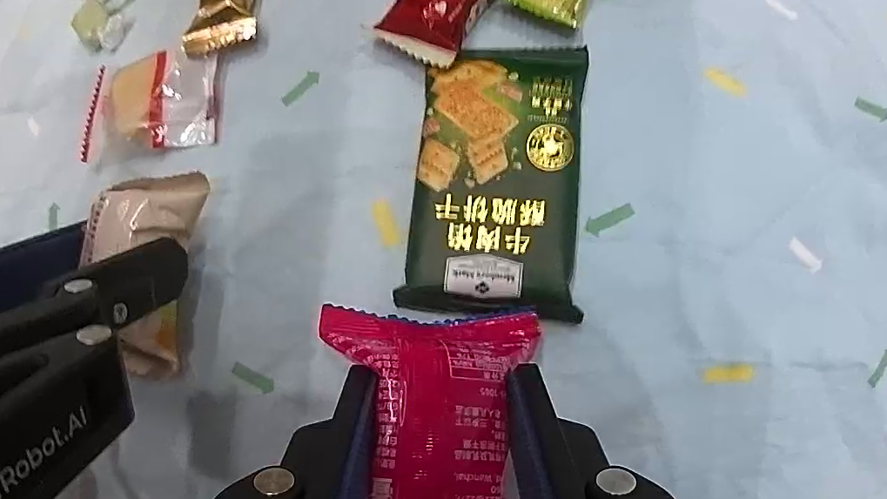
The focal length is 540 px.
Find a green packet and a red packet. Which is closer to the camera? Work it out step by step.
Green packet: at (495, 199), depth ≈ 15.0 cm
Red packet: at (437, 495), depth ≈ 10.3 cm
Comparison: 10.3 < 15.0
Closer to the camera: red packet
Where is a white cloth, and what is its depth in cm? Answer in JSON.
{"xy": [815, 326], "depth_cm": 14.0}
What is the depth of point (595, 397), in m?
0.14
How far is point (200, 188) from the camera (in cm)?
14.7
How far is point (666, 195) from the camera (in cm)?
15.5
